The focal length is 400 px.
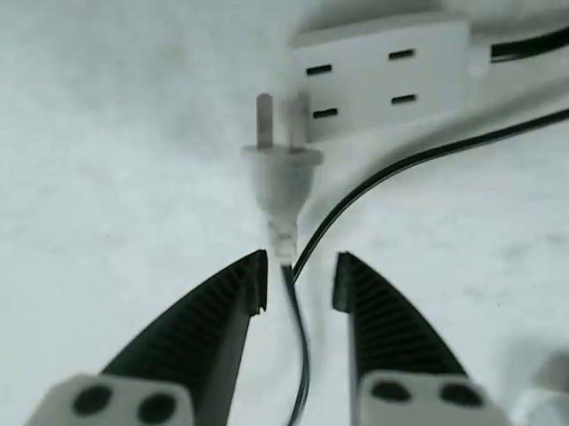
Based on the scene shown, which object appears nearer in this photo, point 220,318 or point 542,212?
point 220,318

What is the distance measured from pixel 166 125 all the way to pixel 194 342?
0.262ft

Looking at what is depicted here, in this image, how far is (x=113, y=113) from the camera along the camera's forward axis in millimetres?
140

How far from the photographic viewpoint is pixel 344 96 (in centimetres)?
12.2

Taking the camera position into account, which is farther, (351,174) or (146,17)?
(351,174)

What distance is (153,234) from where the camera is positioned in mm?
164

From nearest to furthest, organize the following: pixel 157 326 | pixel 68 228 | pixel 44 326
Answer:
pixel 157 326
pixel 68 228
pixel 44 326

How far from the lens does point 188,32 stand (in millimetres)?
128

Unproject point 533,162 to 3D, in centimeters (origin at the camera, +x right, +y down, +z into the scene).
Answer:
(9.5, -1.7, 15.2)

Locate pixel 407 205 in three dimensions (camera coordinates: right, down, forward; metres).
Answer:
(0.051, -0.001, 0.160)

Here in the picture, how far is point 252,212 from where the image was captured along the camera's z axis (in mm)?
160

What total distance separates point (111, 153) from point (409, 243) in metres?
0.122

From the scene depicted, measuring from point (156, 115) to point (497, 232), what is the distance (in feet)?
0.466

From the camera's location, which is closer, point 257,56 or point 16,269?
point 257,56

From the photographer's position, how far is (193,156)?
5.84 inches

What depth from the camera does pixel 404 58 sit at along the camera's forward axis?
11.7cm

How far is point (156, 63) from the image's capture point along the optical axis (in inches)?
5.20

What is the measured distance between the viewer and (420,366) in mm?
84

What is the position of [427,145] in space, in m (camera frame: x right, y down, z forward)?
(0.054, -0.022, 0.148)

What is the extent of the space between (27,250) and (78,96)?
0.073 metres

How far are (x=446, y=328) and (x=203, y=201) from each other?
0.431 feet

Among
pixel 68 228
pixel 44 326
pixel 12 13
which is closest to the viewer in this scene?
pixel 12 13

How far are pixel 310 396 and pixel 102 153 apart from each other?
0.162m
